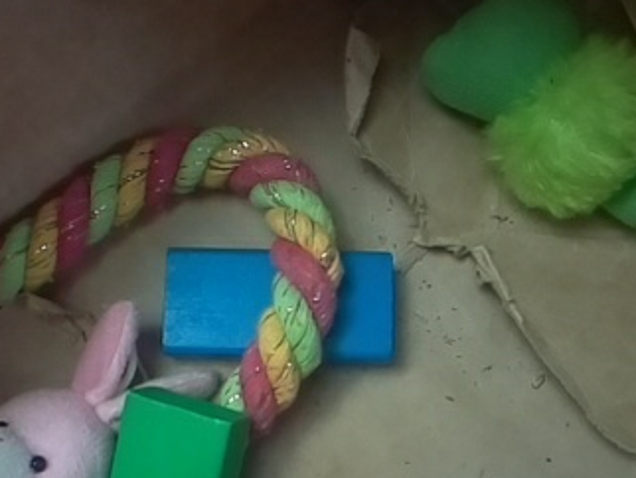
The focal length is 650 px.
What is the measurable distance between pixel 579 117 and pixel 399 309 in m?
0.070

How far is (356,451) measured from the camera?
0.617 feet

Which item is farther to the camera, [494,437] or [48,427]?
[494,437]

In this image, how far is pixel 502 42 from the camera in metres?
0.184

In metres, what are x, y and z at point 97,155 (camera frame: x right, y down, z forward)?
(-0.065, -0.026, 0.193)

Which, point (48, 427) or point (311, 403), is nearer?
point (48, 427)

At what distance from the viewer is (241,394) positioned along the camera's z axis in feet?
0.547

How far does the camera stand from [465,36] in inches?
7.41

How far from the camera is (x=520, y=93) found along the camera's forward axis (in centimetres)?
18.5

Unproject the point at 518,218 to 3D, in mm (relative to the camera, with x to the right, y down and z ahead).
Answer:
(60, -6, 210)

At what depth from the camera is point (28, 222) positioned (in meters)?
0.179

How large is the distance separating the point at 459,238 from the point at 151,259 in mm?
93

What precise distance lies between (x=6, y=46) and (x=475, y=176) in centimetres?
13.6

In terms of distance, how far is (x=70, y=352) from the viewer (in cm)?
18.5

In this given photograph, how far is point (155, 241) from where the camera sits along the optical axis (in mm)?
201

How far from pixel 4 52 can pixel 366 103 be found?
0.332 ft

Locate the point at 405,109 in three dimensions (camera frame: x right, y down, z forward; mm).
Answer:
(26, -39, 210)

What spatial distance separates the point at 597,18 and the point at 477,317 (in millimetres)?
85

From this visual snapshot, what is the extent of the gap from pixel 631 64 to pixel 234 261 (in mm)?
113

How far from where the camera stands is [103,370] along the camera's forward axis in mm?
168
